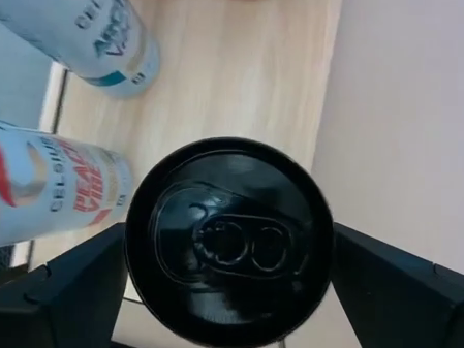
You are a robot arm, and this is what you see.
Input: Which direction along each gripper axis, and how far, to get the fingertips on the can at <82, 25>, in millimetres?
Output: left by 65, up by 71, forward by 79
